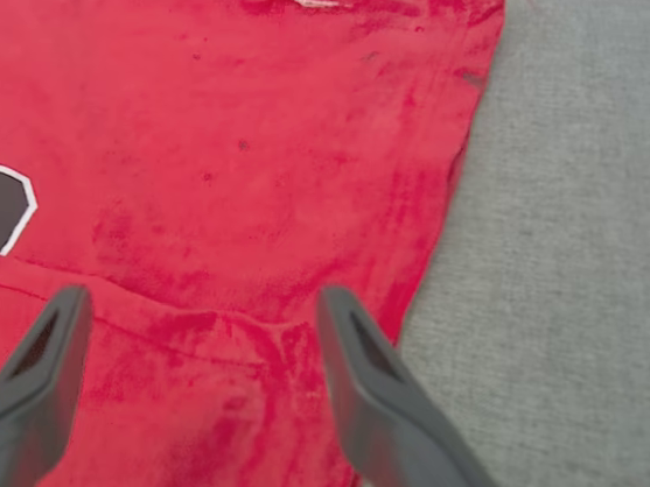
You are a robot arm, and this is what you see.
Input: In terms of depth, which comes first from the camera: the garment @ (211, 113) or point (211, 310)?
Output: point (211, 310)
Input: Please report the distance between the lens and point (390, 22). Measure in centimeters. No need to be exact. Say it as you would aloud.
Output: twenty-five centimetres
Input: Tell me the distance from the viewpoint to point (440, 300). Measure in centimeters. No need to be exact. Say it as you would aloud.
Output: eighteen centimetres
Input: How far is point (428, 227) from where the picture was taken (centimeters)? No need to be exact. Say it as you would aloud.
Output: nineteen centimetres
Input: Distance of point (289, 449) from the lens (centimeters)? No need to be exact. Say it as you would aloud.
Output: fifteen centimetres
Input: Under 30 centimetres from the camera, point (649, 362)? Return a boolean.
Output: true
